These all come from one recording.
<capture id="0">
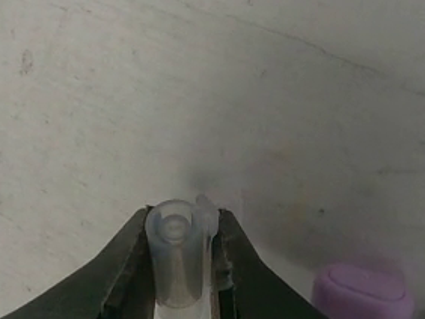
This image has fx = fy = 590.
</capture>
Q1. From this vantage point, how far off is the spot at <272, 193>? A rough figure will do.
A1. Seen from the camera, the spot at <272, 193> lies at a depth of 16 cm.

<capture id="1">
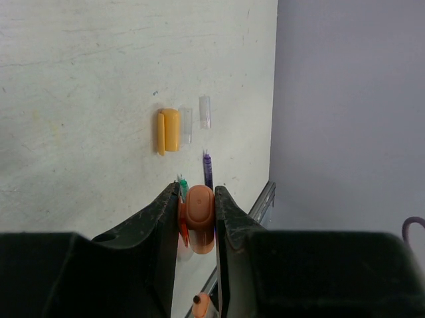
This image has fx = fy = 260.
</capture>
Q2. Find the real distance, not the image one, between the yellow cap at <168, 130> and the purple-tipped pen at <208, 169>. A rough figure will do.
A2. The estimated distance from the purple-tipped pen at <208, 169> to the yellow cap at <168, 130> is 13 cm.

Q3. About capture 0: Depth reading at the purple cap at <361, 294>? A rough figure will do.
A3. Judging by eye, the purple cap at <361, 294> is 14 cm from the camera.

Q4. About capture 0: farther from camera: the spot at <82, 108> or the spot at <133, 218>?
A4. Between the spot at <82, 108> and the spot at <133, 218>, the more distant from the lens is the spot at <82, 108>.

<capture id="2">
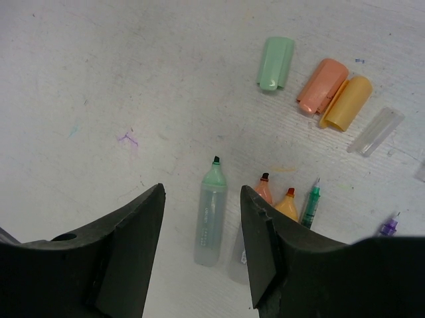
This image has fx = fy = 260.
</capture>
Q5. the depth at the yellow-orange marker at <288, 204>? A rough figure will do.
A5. In camera coordinates, the yellow-orange marker at <288, 204> has a depth of 22 cm.

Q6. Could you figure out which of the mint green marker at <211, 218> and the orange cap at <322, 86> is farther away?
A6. Between the mint green marker at <211, 218> and the orange cap at <322, 86>, the one lying at greater depth is the mint green marker.

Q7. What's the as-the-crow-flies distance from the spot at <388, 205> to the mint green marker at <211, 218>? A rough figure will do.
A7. As the crow flies, the spot at <388, 205> to the mint green marker at <211, 218> is 15 cm.

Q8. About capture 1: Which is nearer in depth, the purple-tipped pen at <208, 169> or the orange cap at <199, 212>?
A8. In the depth comparison of the purple-tipped pen at <208, 169> and the orange cap at <199, 212>, the closer one is the orange cap.

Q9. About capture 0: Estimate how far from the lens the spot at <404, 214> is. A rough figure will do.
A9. The spot at <404, 214> lies at roughly 14 cm from the camera.

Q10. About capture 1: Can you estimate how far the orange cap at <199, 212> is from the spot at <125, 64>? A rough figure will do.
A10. A straight line from the spot at <125, 64> to the orange cap at <199, 212> would be 14 cm long.

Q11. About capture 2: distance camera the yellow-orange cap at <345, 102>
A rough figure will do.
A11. Judging by eye, the yellow-orange cap at <345, 102> is 19 cm from the camera.

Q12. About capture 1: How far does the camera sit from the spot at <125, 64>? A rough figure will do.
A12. The estimated depth of the spot at <125, 64> from the camera is 21 cm.

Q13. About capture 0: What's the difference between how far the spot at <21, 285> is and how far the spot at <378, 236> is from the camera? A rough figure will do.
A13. The camera's distance to the spot at <21, 285> is greater than its distance to the spot at <378, 236> by 7 cm.

